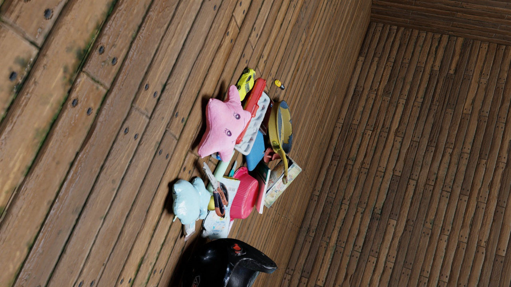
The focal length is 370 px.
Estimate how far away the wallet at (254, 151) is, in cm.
119.8
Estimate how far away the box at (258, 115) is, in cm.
105.3
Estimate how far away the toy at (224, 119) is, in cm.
87.9
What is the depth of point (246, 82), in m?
0.982
